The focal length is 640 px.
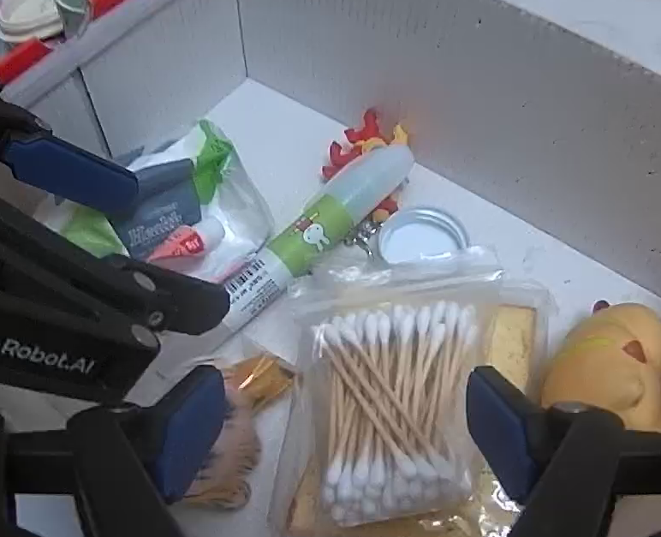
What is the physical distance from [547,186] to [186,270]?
0.526 feet

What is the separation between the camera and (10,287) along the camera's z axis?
11.9cm

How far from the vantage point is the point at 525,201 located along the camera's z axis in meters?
0.285

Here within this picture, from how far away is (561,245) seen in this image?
28.6cm

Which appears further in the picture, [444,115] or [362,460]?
[444,115]

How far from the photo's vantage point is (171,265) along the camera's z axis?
254 millimetres

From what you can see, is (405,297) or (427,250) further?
(427,250)

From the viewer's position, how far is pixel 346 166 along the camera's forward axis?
283 mm

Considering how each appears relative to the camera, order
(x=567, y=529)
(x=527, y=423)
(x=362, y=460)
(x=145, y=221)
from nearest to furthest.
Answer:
(x=567, y=529) < (x=527, y=423) < (x=362, y=460) < (x=145, y=221)

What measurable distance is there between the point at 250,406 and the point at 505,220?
147 millimetres

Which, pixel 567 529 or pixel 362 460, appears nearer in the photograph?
pixel 567 529

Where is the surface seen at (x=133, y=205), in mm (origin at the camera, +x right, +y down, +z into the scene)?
(-75, -23, 232)

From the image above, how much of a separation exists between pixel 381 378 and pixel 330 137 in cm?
15.6

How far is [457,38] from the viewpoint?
0.245m

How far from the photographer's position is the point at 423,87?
0.275 m

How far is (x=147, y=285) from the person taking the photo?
16.5 cm

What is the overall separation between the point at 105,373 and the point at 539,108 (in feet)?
0.635

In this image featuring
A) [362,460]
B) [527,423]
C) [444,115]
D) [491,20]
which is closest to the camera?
[527,423]

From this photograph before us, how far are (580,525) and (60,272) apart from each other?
0.385 feet

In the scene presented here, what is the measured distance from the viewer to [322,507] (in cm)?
19.5

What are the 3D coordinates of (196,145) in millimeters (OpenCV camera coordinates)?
(-57, -52, 264)

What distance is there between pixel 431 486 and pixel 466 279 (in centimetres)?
8.2

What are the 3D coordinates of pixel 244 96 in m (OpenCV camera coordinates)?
(-0.048, -0.095, 0.343)
